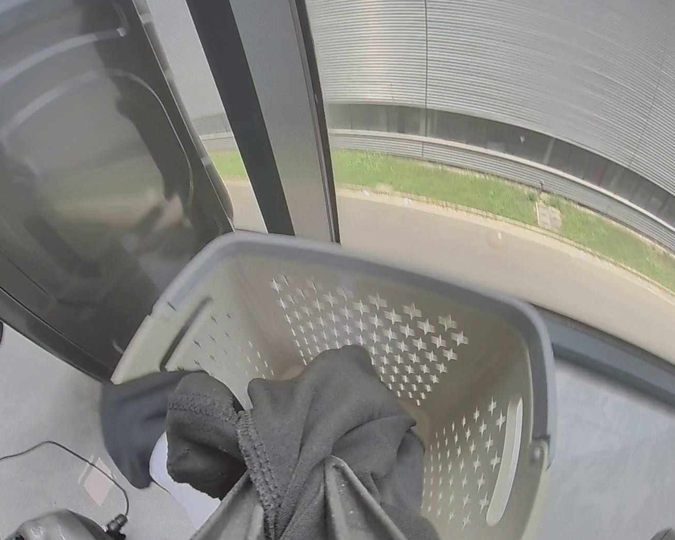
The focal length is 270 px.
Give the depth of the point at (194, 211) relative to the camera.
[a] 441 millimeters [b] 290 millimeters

[a] 441 millimeters

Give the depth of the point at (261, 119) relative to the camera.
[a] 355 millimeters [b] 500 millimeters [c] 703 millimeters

[a] 355 millimeters

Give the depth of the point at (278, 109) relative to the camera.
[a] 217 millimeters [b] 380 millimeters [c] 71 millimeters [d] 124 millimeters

[b] 380 millimeters

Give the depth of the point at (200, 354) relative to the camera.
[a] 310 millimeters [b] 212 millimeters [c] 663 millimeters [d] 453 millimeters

[a] 310 millimeters

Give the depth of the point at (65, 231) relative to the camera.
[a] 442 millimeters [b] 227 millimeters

[b] 227 millimeters

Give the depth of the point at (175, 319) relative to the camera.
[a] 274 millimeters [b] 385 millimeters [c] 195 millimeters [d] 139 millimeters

[a] 274 millimeters

